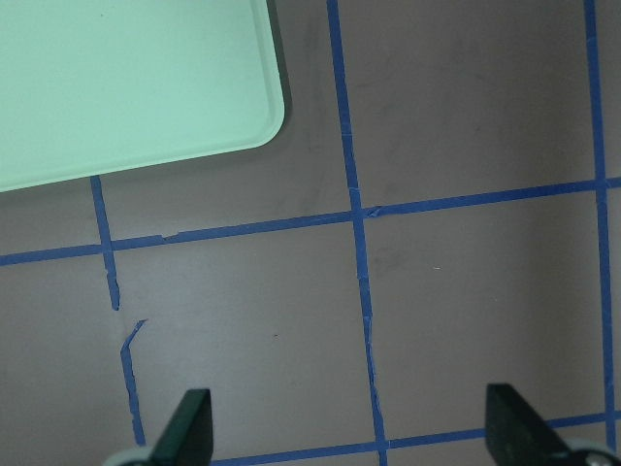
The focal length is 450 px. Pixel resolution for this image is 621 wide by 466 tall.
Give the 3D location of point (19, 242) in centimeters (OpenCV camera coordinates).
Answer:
(-28.2, 0.7, 43.4)

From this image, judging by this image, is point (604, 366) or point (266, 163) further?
point (604, 366)

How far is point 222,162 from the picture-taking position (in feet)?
1.397

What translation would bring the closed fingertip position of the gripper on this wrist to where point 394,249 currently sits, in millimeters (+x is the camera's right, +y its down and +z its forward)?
(68, -44, 278)

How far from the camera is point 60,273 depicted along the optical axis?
0.439m

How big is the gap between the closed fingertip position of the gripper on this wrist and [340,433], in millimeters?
338

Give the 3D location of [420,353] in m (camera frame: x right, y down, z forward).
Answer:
(0.110, 0.120, 0.454)

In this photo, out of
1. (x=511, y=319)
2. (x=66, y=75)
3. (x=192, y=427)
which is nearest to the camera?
(x=192, y=427)

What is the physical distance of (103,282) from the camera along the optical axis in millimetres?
440

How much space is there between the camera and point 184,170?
426mm

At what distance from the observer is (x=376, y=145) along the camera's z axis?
1.395 ft

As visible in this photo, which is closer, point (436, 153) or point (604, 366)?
point (436, 153)

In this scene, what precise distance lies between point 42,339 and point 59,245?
9.8 cm

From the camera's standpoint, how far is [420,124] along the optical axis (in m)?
0.423

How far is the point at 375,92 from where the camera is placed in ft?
1.373

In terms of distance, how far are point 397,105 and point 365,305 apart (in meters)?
0.194

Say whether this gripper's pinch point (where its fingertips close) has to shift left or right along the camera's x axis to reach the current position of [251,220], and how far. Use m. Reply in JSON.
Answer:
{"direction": "left", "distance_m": 0.070}

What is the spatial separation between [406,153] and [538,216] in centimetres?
14.3

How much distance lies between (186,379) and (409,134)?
326 millimetres

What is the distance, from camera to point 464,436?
0.467 m

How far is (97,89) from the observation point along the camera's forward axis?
41.3 cm

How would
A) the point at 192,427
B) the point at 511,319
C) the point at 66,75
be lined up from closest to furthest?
the point at 192,427 < the point at 66,75 < the point at 511,319

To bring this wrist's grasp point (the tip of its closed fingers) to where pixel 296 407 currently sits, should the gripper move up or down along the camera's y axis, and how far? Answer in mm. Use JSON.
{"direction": "down", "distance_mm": 119}

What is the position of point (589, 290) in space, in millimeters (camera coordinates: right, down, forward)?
(276, 56, 447)

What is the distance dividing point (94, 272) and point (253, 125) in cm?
21.1

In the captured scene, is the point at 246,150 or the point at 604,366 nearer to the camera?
the point at 246,150

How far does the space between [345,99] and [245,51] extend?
10.1 cm
